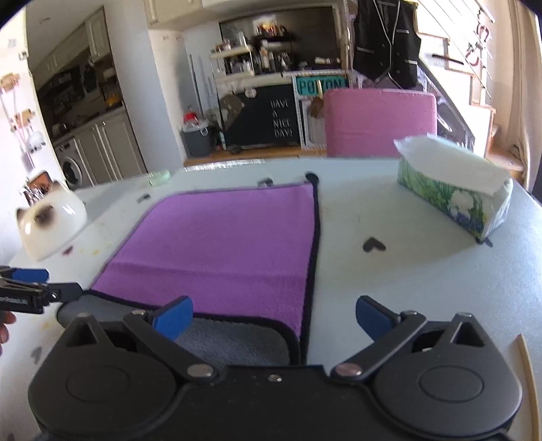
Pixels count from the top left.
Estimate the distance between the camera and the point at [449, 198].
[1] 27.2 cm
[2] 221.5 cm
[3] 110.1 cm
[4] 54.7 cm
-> 1
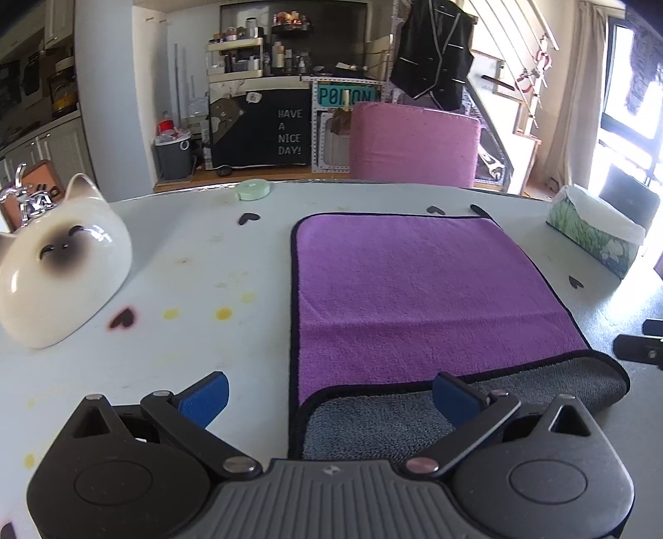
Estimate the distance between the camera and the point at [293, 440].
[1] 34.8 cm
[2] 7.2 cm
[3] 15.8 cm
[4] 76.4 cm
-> 3
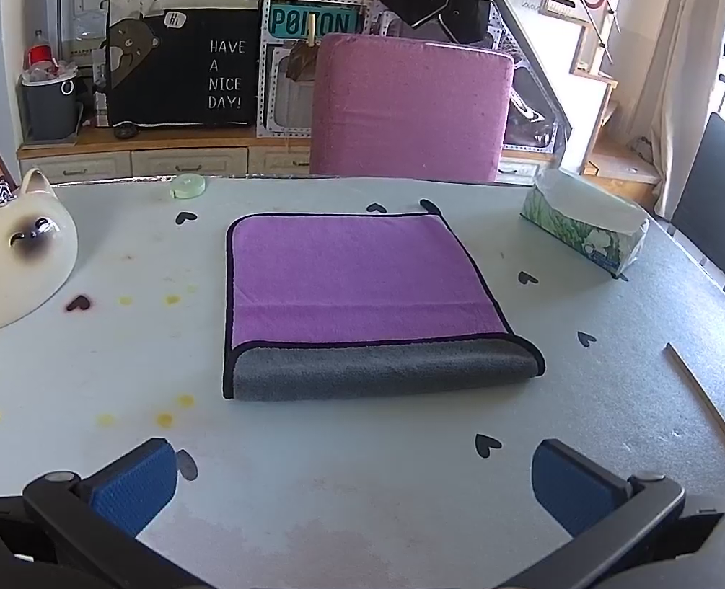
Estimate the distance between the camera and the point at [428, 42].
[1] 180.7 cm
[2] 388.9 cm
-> 1
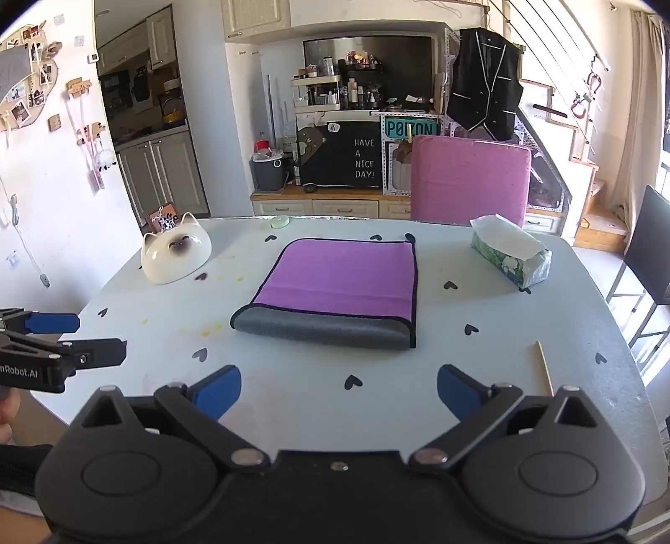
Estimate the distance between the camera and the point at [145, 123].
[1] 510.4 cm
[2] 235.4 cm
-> 2
